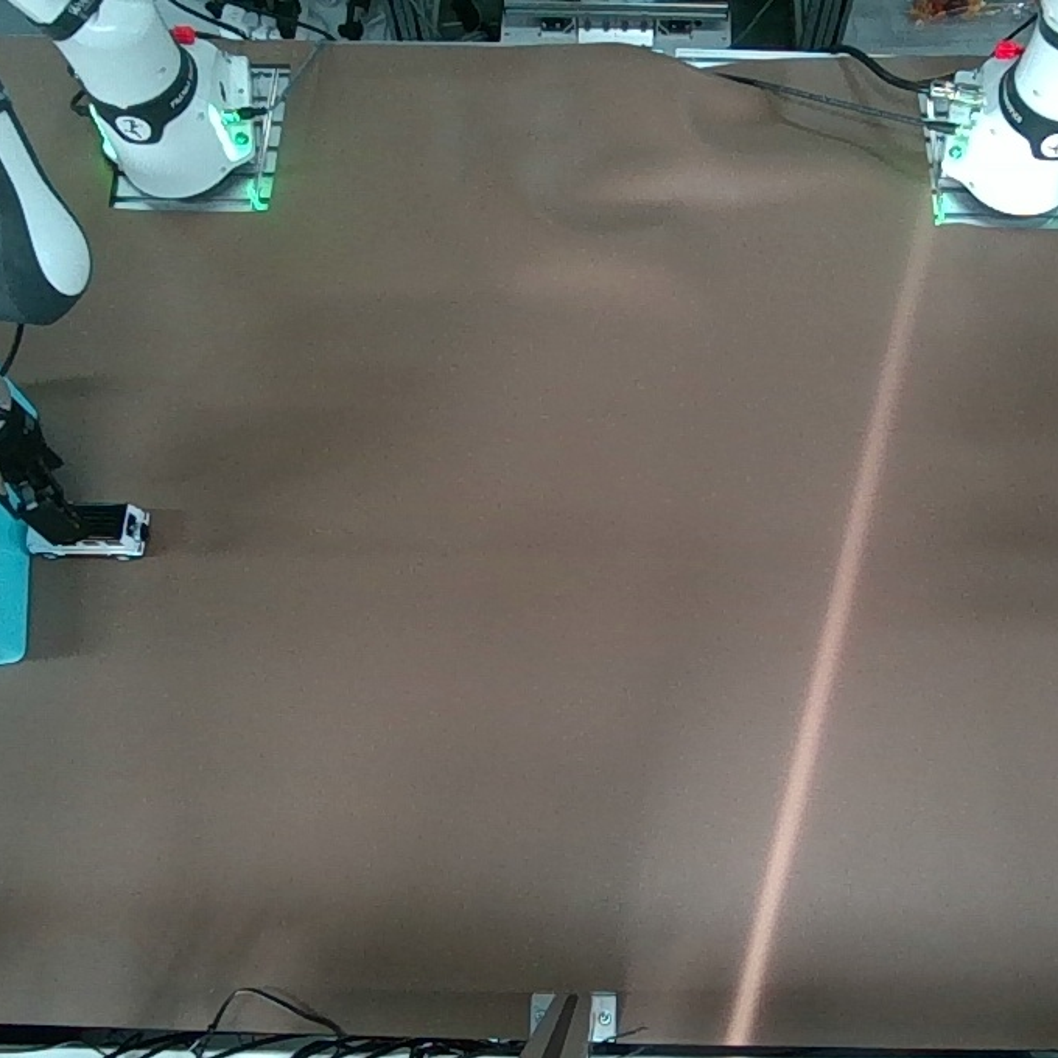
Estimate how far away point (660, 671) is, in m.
1.065
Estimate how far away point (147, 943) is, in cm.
97.9
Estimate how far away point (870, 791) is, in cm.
102.6
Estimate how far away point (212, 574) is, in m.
1.101
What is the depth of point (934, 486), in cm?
113.0
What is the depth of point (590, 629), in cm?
108.2
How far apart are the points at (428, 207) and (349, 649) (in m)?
0.560
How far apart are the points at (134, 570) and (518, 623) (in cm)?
42.3
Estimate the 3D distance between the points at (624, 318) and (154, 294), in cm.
56.3
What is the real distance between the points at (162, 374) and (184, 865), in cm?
55.7
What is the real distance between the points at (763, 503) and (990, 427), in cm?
27.9
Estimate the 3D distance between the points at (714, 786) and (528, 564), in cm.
30.7
